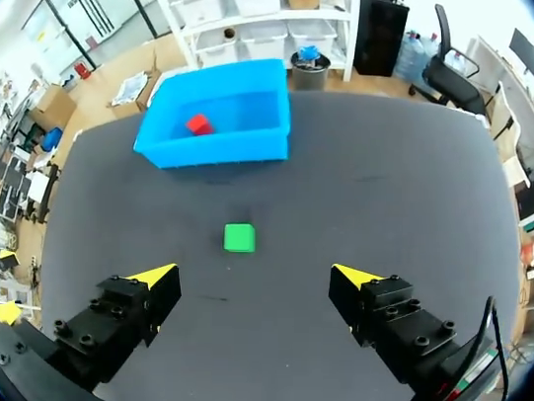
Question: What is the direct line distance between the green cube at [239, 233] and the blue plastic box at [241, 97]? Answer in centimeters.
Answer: 25.1

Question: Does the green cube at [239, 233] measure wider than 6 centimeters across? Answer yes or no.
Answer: no

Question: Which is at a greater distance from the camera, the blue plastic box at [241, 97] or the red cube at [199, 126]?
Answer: blue plastic box

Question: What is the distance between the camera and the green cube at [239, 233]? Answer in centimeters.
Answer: 23.3

